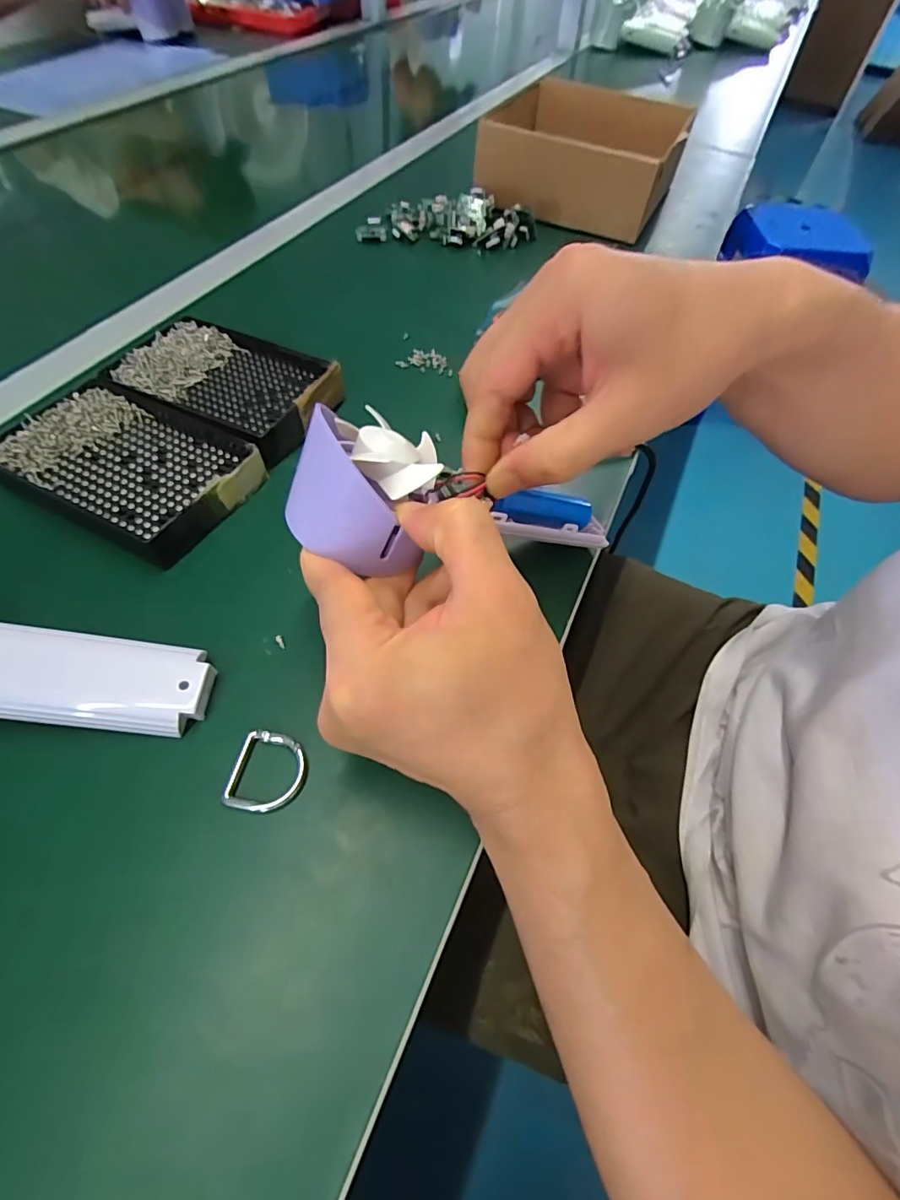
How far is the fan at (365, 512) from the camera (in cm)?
24.5
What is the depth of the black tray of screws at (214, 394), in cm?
35.3
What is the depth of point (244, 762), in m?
0.218
